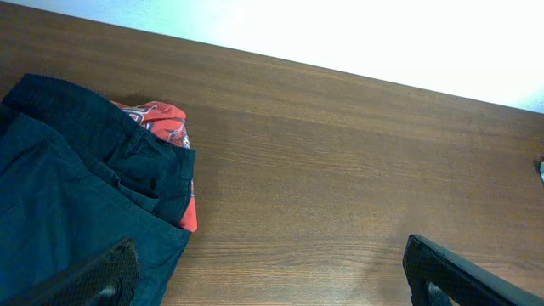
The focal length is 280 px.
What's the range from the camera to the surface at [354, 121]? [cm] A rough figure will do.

60 centimeters.

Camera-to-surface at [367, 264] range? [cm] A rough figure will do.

49 centimeters.

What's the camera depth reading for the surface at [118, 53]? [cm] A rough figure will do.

51 centimeters.

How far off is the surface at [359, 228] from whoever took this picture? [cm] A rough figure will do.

52 centimeters.

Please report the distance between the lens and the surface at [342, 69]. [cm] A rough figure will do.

64 centimeters.

